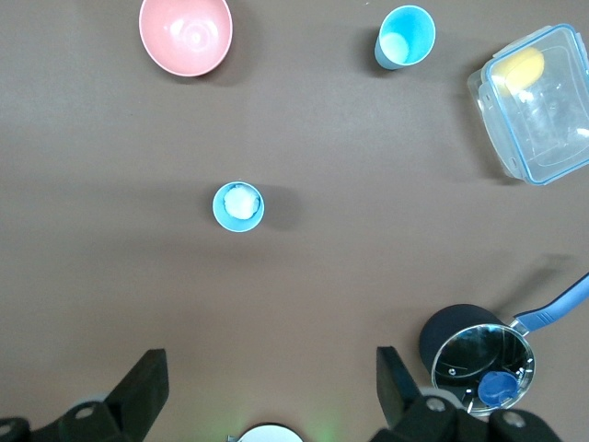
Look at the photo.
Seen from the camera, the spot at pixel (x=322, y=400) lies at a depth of 700 millimetres.
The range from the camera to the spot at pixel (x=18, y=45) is 560 millimetres.
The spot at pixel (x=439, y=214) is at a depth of 617 millimetres.
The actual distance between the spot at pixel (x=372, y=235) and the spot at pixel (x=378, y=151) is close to 144 millimetres.
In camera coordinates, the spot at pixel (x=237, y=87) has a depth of 573 millimetres.
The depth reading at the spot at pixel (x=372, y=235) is 625 millimetres.
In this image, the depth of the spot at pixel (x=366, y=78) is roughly 569 millimetres.
